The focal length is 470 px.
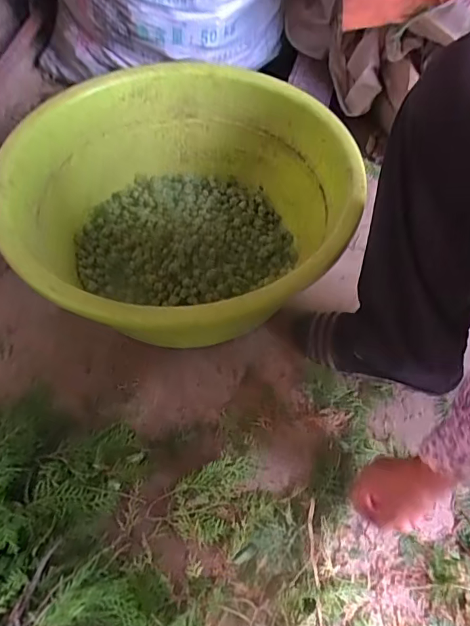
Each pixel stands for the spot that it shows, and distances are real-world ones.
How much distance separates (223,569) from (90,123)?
2.022 ft

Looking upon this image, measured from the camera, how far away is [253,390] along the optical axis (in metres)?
0.633

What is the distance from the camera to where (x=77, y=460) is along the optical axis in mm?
569

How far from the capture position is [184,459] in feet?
1.903

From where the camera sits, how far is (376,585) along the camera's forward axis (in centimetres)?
51.4

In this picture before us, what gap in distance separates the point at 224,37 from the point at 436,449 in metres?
0.710

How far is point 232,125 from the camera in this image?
74.1cm

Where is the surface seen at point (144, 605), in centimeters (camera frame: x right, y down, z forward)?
(-9.6, 31.0, 49.2)

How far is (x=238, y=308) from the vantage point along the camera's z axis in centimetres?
47.8

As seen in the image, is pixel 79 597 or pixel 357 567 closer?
pixel 79 597

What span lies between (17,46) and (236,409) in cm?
80.2

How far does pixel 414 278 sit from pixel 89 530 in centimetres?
46.2

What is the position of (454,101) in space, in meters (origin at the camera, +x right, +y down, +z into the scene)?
(0.160, -0.154, 0.338)

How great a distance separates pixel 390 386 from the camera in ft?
2.071

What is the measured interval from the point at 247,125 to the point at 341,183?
0.210 meters

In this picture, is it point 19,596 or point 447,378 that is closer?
point 19,596

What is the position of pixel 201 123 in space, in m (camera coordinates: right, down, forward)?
(-0.053, -0.303, 0.747)

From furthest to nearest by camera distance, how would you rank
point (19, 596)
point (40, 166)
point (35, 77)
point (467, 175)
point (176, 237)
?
point (35, 77) → point (176, 237) → point (40, 166) → point (19, 596) → point (467, 175)

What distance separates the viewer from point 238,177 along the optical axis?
0.784m

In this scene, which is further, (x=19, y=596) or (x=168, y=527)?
(x=168, y=527)

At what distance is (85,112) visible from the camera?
26.10 inches

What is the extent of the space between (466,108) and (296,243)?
15.60 inches

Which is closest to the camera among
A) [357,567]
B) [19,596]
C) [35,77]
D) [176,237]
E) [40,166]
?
[19,596]
